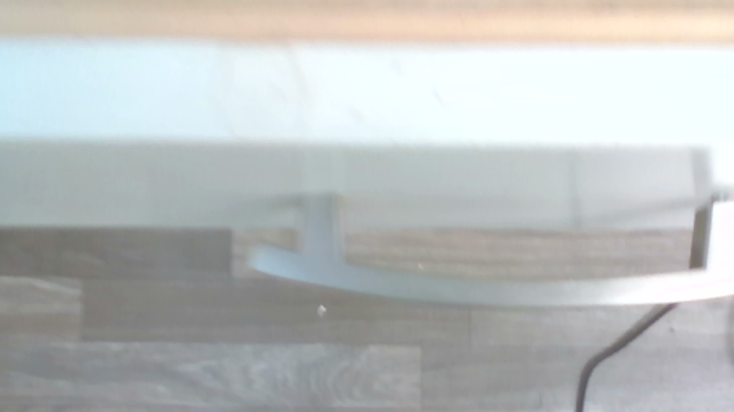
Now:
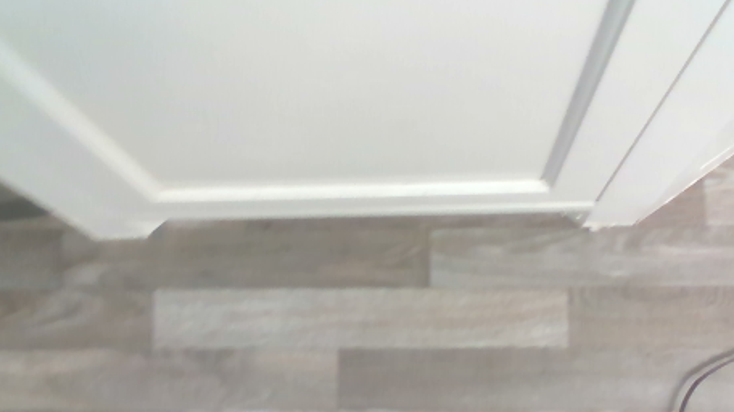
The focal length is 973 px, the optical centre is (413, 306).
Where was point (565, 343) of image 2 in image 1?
hidden
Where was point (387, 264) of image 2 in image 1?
hidden
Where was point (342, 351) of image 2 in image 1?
hidden
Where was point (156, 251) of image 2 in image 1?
hidden
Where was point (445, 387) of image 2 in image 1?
hidden
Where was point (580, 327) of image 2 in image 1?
hidden
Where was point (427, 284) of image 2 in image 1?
hidden
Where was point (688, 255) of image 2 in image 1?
out of view
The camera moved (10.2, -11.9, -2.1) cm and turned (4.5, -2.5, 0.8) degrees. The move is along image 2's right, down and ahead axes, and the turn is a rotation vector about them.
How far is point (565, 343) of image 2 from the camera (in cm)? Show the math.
Match in image 1: hidden, so can't triangulate
Depth ≈ 102.4 cm
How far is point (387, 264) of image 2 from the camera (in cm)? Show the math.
Match in image 1: hidden, so can't triangulate
Depth ≈ 103.4 cm
